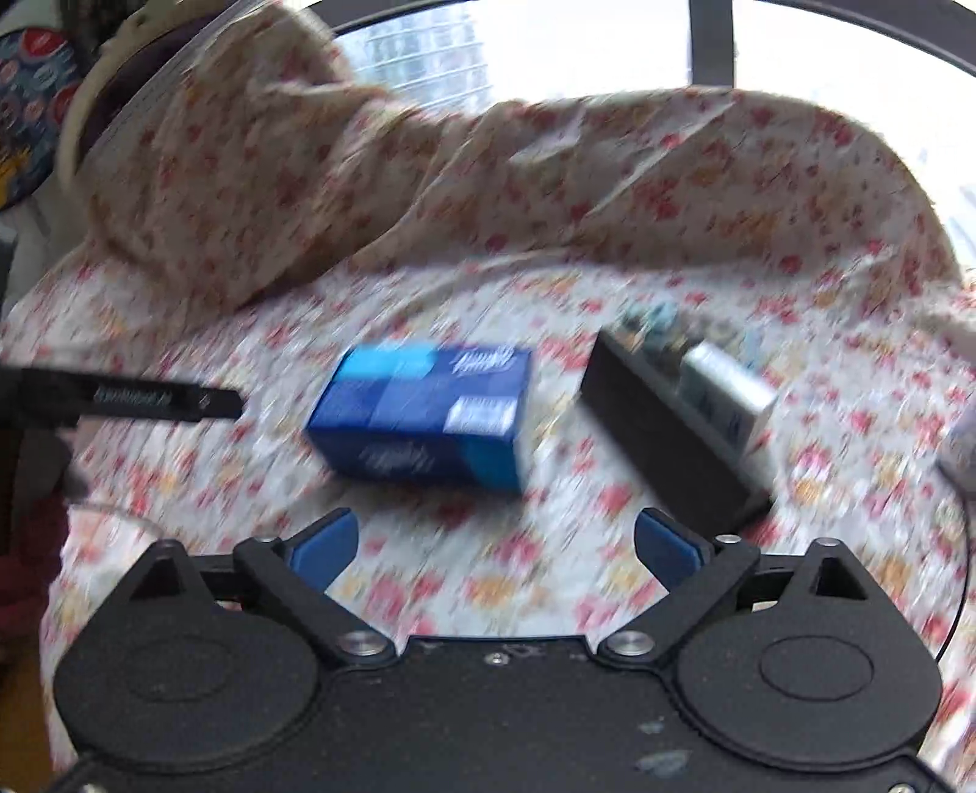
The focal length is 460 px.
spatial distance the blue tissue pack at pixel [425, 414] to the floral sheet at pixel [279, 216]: 18.6 inches
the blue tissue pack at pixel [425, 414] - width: 4.1 inches
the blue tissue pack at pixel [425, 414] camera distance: 11.4 inches
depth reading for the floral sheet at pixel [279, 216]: 22.0 inches
